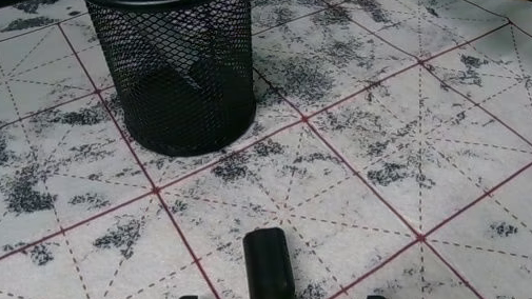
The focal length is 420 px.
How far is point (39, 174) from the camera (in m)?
0.233
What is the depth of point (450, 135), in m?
0.248
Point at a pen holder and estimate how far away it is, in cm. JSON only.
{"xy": [177, 43], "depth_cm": 18.6}
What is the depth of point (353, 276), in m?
0.193
